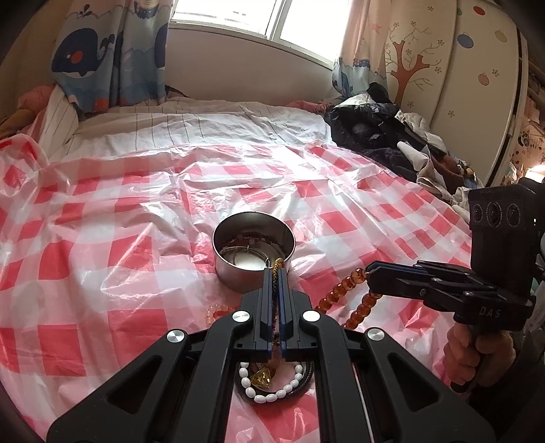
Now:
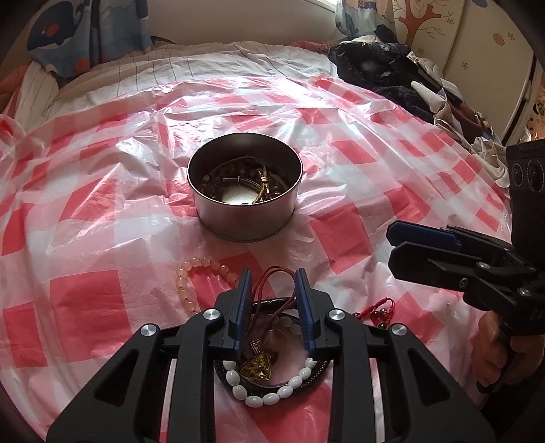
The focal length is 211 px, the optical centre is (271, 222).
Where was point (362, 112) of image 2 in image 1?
[350, 179]
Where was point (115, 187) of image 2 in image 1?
[151, 244]
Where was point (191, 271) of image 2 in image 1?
[215, 313]
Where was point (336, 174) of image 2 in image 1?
[321, 244]
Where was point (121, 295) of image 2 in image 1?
[167, 327]
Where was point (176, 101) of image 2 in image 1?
[191, 166]
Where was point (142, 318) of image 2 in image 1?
hidden
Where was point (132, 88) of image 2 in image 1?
[149, 141]
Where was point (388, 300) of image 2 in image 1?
hidden
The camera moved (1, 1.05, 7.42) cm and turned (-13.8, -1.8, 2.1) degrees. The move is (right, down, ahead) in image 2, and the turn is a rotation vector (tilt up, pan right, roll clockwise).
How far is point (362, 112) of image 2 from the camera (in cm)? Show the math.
In image 1: (350, 179)
Lens distortion: too large to triangulate
Depth ≈ 42.2 cm
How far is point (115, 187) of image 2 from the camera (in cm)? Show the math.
In image 1: (151, 244)
Lens distortion: too large to triangulate
Depth ≈ 16.3 cm
